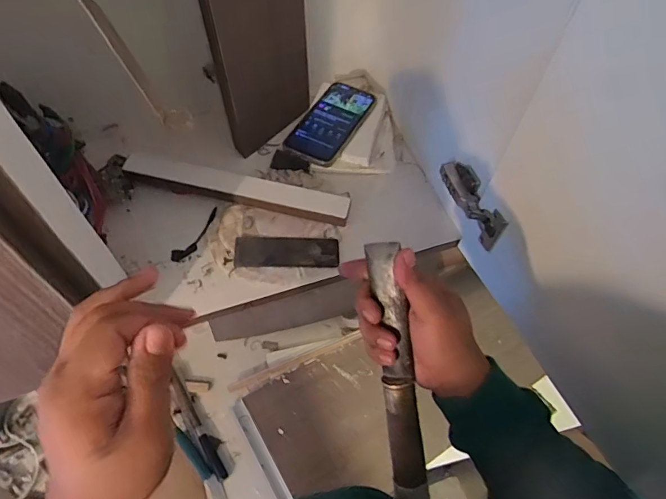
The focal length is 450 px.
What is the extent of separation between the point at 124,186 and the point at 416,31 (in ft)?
1.49

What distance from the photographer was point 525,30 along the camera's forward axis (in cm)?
40.4

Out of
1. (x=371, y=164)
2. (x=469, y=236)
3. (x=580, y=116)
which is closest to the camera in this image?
(x=580, y=116)

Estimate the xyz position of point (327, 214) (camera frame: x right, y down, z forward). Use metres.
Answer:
(-0.007, -0.046, 0.587)

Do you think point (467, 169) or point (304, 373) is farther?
point (304, 373)

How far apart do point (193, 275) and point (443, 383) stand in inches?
13.19

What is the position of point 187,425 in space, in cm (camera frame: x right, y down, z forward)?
(-33.4, 40.2, 103.3)

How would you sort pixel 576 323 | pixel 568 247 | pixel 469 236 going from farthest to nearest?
1. pixel 469 236
2. pixel 576 323
3. pixel 568 247

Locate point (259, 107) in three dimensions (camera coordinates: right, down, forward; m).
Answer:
(-0.105, -0.202, 0.642)

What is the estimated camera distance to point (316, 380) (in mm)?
1078

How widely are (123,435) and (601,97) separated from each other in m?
0.36

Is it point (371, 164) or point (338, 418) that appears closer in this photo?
point (371, 164)

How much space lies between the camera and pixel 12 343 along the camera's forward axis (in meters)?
0.41

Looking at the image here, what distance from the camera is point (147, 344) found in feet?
0.83

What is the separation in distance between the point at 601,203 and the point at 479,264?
219 mm

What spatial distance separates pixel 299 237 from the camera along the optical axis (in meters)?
0.60

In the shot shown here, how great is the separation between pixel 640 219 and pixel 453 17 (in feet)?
1.02

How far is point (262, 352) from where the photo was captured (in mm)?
1150

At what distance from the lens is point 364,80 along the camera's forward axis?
2.520 feet

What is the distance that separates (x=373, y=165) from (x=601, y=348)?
1.206ft

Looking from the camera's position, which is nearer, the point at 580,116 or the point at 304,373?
the point at 580,116

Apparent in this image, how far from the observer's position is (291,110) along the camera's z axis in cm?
70.5

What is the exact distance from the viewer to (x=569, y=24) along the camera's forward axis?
1.117 feet
